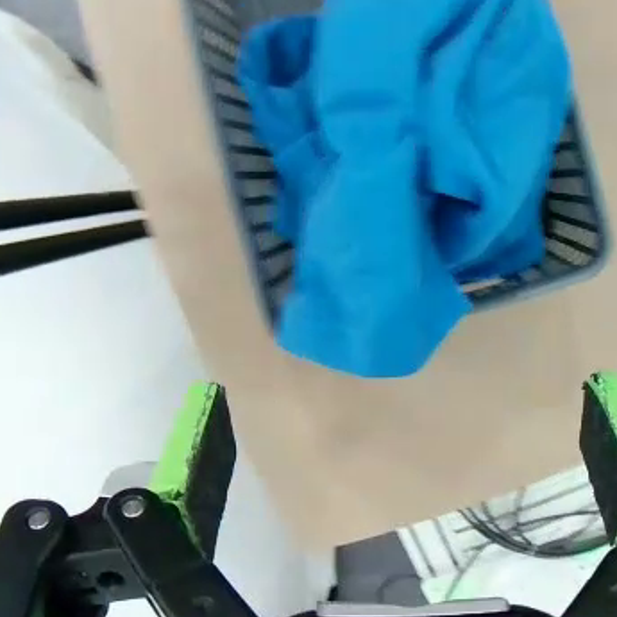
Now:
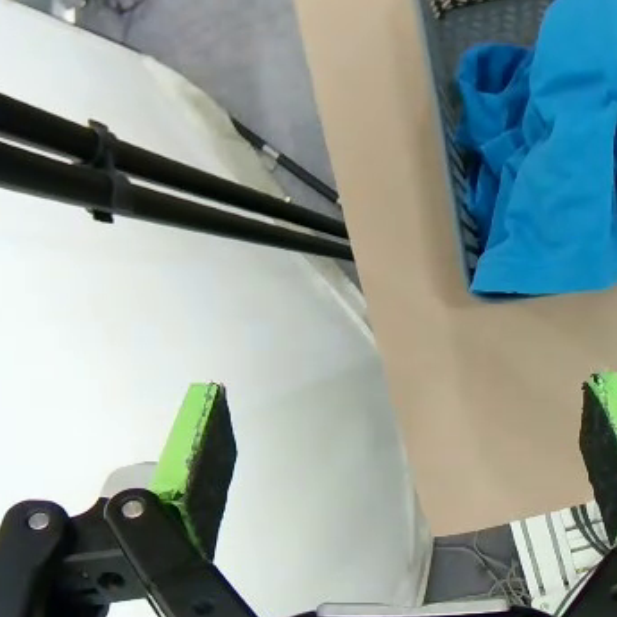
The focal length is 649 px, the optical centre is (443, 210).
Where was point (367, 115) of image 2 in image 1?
[157, 104]
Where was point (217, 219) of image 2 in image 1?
[3, 258]
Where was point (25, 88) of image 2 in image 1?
out of view
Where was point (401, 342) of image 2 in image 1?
[225, 362]
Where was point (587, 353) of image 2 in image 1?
[432, 360]
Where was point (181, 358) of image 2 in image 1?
[21, 372]
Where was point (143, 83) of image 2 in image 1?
out of view
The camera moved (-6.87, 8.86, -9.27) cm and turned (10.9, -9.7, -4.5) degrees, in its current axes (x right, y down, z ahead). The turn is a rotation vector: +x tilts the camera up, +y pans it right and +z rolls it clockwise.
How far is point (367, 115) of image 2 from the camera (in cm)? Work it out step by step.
In image 1: (157, 104)
Lens distortion: too large to triangulate
Depth by eye ≈ 62.4 cm
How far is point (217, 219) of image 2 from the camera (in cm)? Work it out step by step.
In image 1: (3, 258)
Lens distortion: too large to triangulate
Depth by eye ≈ 54.7 cm
